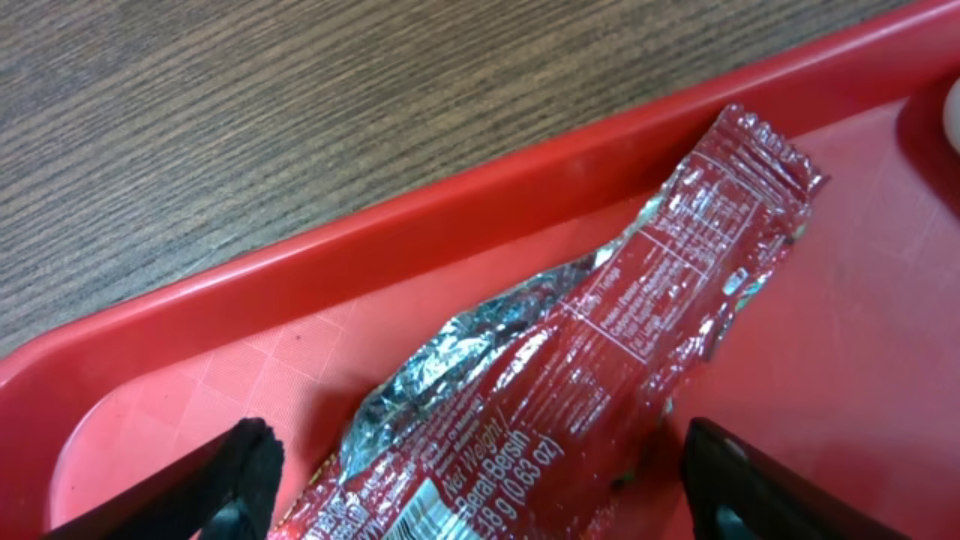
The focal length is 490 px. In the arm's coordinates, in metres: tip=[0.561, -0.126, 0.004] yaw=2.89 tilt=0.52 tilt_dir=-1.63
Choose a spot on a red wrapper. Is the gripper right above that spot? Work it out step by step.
Red wrapper: at (504, 470)
Where the gripper would land: (477, 442)
Offset right in the picture: about 0.005 m
Offset up in the picture: about -0.004 m
Picture right, in the arm's axes = (cos(yaw), sin(yaw)) = (cos(2.89), sin(2.89)) = (-0.969, 0.249)
Picture up, in the arm's axes = (-sin(yaw), cos(yaw)) = (-0.249, -0.969)
Move = offset right * picture right + offset up * picture up = 0.005 * (-0.969, 0.249) + (-0.004) * (-0.249, -0.969) = (-0.004, 0.005) m
New position = tip + move = (0.561, -0.126) + (-0.004, 0.005) = (0.557, -0.121) m
Length of the move = sqrt((-0.004)^2 + 0.005^2) = 0.006 m
Lined up (within 0.02 m)? 0.006 < 0.02, so yes
